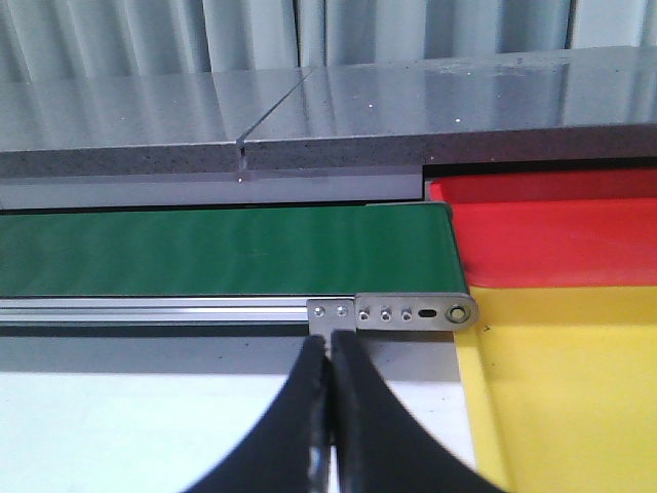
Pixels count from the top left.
how far do I still have to push forward to be even with the yellow tray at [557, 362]
[cm] Answer in a sentence.
The along-axis distance from the fingertips to the yellow tray works out to 21.2 centimetres.
what's the side-to-side gap from the fingers to the yellow tray
[cm] Answer in a sentence.
The left/right displacement of the yellow tray relative to the tool tip is 16.2 centimetres to the right.
